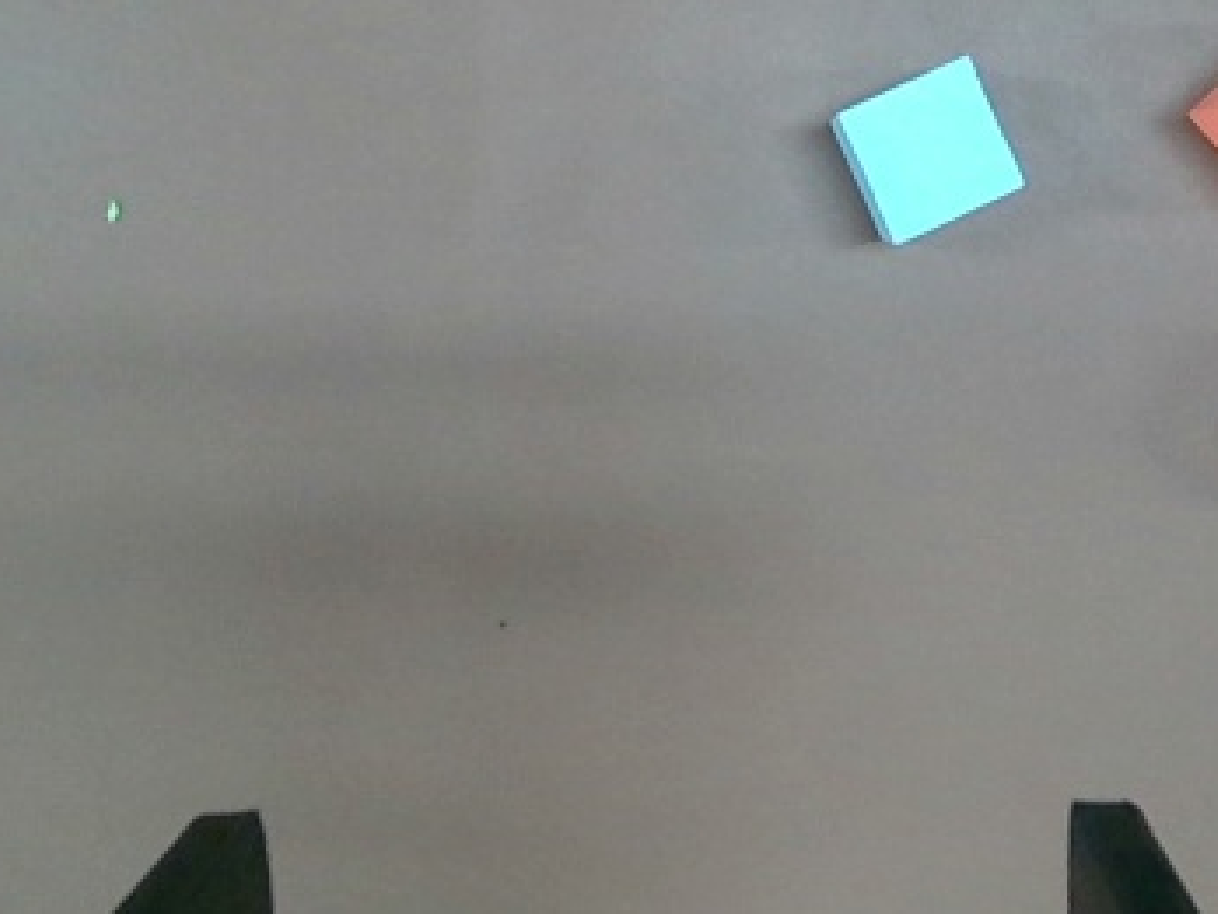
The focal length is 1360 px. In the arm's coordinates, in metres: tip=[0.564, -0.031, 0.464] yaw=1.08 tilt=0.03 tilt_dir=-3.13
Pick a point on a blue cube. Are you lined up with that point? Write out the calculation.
Blue cube: pixel (929, 148)
Going straight down, the gripper lands at: (742, 377)
Error right in the image ≈ 0.079 m
Error up in the image ≈ 0.101 m
Image right, in the arm's axes = (cos(yaw), sin(yaw)) = (cos(1.08), sin(1.08)) = (0.471, 0.882)
Image up, in the arm's axes = (-sin(yaw), cos(yaw)) = (-0.882, 0.471)
Move = error right × image right + error up × image up = 0.079 × (0.471, 0.882) + 0.101 × (-0.882, 0.471) = (-0.052, 0.117) m
Target = tip + move = (0.564, -0.031) + (-0.052, 0.117) = (0.512, 0.086) m
Distance to move = √((-0.052)² + 0.117²) = 0.128 m
Lined up (within 0.02 m)? 0.128 ≥ 0.02, so no
